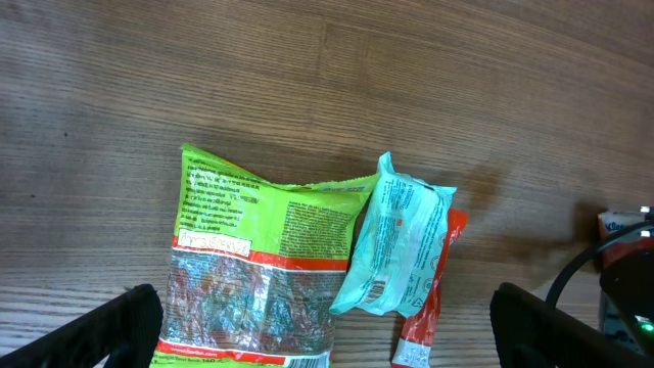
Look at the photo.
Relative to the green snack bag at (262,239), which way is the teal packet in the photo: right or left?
right
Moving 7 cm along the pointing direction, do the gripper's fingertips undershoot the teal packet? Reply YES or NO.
YES.
